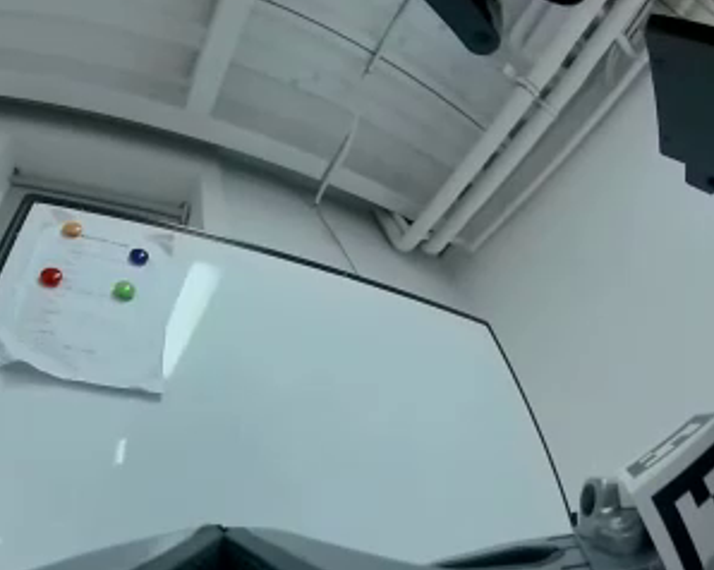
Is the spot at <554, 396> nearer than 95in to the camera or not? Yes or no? yes
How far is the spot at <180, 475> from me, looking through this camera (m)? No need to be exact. I'd say 0.31m.
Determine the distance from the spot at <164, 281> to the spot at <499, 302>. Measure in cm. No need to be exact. Around 188cm, point to point.
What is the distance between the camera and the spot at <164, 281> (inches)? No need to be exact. Maybe 19in.
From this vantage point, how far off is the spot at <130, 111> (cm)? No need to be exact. The camera is 121cm from the spot at <130, 111>.
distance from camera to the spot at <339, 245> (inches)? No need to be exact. The spot at <339, 245> sits about 67in away.
